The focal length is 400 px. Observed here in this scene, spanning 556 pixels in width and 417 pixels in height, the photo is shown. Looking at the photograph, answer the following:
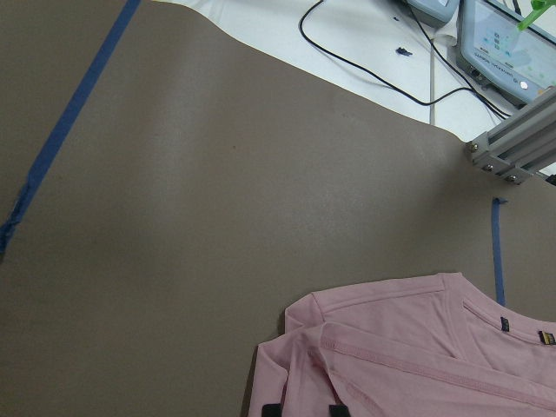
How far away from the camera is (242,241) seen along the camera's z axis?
12.02 inches

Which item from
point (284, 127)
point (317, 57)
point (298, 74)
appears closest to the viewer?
point (284, 127)

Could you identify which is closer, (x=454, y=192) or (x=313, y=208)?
(x=313, y=208)

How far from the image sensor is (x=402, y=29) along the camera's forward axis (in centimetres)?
67.4

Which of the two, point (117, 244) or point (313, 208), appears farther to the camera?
point (313, 208)

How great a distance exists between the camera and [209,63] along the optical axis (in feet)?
1.183

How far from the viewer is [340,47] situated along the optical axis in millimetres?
599

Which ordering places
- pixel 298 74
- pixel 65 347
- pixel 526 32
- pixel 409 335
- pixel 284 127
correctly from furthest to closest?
pixel 526 32
pixel 298 74
pixel 284 127
pixel 409 335
pixel 65 347

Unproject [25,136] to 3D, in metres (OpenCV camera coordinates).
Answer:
(-0.173, -0.051, 0.276)

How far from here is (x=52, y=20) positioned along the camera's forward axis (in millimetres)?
320

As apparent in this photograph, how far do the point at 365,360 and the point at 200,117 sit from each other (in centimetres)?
23.1

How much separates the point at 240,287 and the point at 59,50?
0.229 metres

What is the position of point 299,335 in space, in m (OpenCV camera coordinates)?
(0.015, 0.089, 0.289)

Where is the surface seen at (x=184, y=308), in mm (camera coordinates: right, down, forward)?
(-63, 66, 270)

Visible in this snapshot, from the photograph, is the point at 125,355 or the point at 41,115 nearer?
the point at 125,355

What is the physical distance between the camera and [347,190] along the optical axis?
362 mm

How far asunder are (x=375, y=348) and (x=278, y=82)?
25.0cm

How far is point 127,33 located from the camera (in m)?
0.341

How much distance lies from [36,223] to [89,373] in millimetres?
100

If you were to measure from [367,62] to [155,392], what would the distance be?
53.5cm

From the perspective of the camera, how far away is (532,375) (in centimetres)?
35.4

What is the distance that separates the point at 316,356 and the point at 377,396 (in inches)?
2.18

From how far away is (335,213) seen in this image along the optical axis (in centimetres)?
34.7
